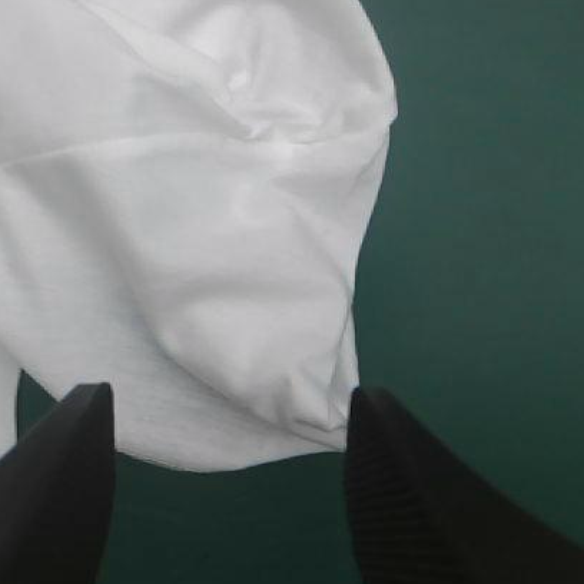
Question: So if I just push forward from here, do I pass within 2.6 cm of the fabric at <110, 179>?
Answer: no

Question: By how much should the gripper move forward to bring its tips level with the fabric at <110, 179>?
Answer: 12.4 cm

